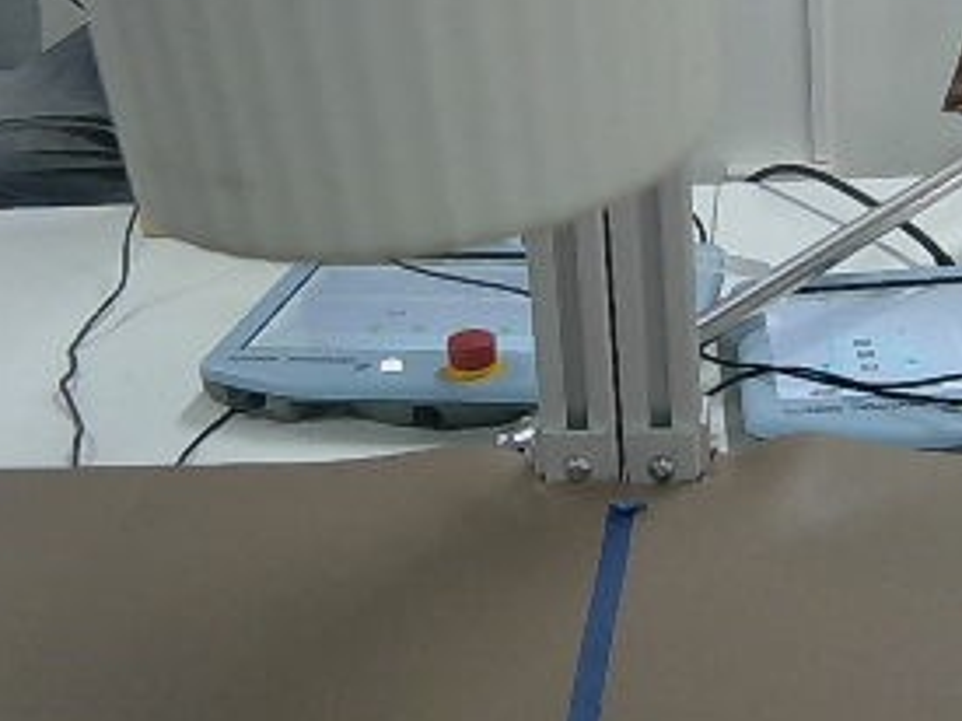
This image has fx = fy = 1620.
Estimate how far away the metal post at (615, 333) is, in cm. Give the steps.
Real span ≈ 5.8 cm
Endpoints: (538, 342), (691, 326)
Span in pixels = sqrt((691 - 538)^2 + (342 - 326)^2) = 154 px
Depth = focal length * real span / span in pixels = 1620 * 5.8 / 154 = 61.0 cm
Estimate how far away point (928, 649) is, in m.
0.519
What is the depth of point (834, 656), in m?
0.519
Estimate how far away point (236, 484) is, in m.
0.657
